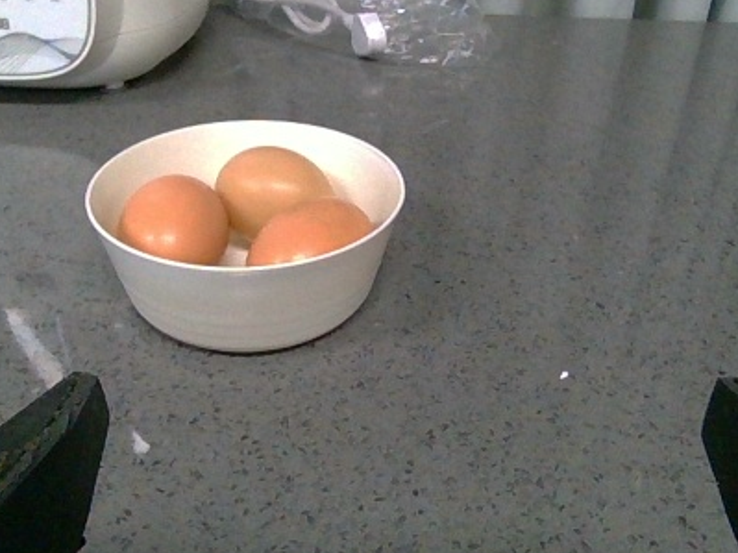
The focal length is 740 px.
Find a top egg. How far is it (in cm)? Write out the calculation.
Pixel: (267, 180)
Endpoints: (226, 206), (311, 160)
Apparent size = sqrt((311 - 226)**2 + (206 - 160)**2) = 97 px
Actual size ~ 3.9 cm
Depth = focal length * actual size / apparent size = 740 * 3.9 / 97 = 29.8 cm
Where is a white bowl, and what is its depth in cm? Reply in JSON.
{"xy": [226, 306], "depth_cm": 24.2}
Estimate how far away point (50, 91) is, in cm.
49.5
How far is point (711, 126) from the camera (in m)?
0.47
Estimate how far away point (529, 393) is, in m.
0.25
